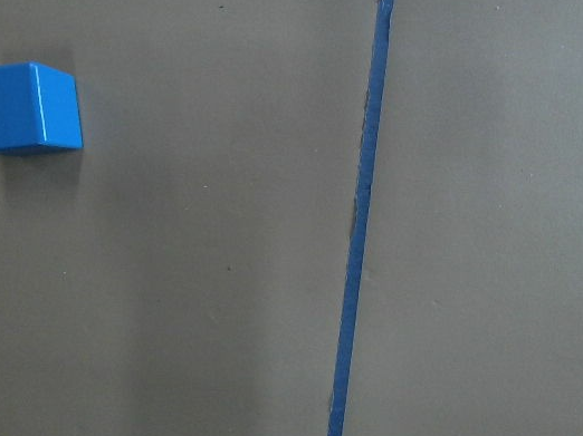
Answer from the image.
Prompt: Looking at this photo, what's the depth of the spot at pixel (251, 19)?
Response: approximately 0.347 metres

Prompt: Range to the spot at pixel (486, 273)?
Response: approximately 0.349 metres

Prompt: The spot at pixel (268, 374) is how far from the camera?
Response: approximately 0.366 metres

Prompt: Depth of the spot at pixel (37, 28) from the viewer?
Response: approximately 0.359 metres

